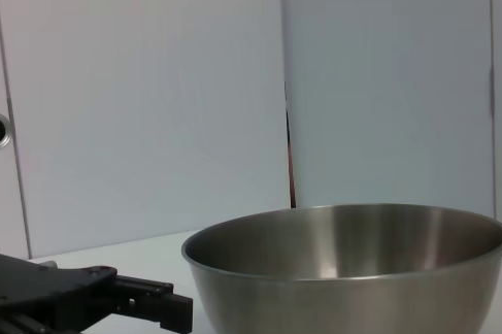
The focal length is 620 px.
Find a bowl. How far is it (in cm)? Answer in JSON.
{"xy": [347, 295], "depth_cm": 33.2}
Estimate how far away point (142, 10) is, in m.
0.847
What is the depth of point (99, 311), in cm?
35.3
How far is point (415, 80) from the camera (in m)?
0.740
